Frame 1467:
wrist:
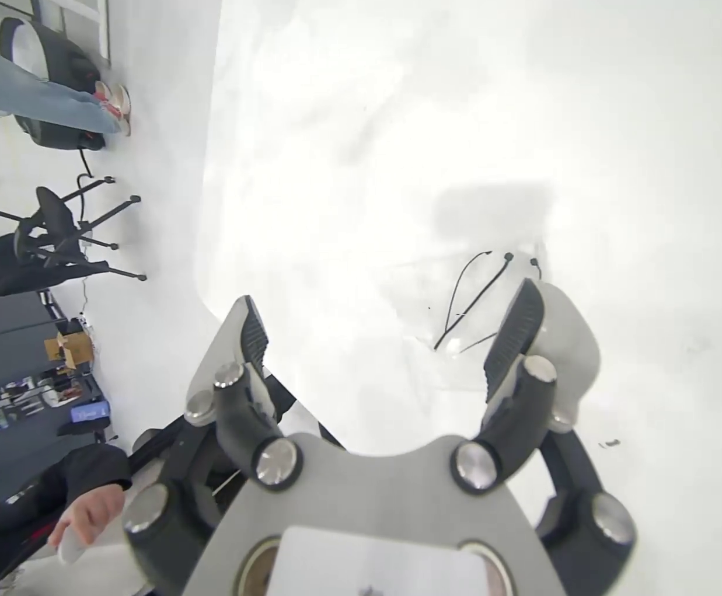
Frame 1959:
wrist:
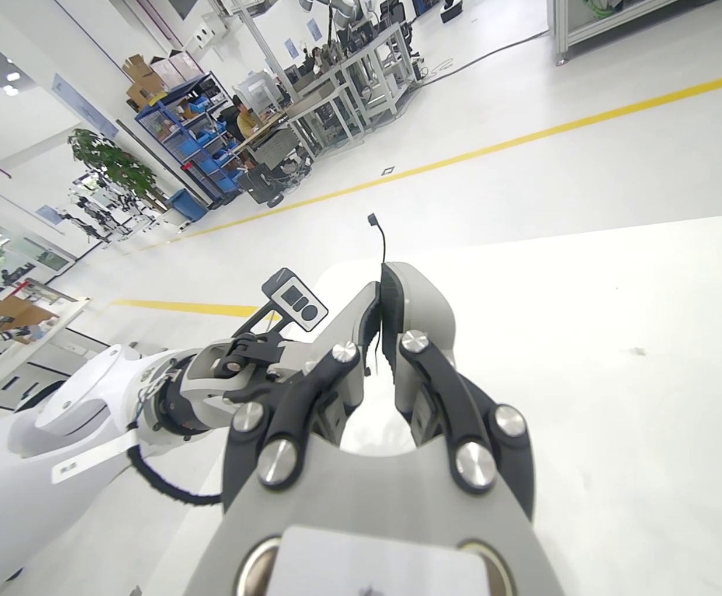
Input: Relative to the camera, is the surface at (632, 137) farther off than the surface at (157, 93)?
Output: no
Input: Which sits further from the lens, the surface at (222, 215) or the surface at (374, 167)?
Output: the surface at (222, 215)
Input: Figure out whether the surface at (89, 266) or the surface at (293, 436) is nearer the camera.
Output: the surface at (293, 436)
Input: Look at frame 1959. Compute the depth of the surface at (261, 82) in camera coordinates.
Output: roughly 345.1 centimeters
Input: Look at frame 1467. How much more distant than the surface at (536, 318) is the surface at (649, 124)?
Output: roughly 3.6 centimeters
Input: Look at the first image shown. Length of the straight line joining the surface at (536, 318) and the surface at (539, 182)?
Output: roughly 11.6 centimeters
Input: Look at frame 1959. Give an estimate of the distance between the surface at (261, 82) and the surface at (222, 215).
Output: roughly 205.1 centimeters
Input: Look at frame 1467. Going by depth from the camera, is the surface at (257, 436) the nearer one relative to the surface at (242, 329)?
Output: yes
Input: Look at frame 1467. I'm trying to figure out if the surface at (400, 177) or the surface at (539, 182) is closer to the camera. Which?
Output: the surface at (539, 182)
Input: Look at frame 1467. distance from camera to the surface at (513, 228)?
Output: roughly 16.1 centimeters
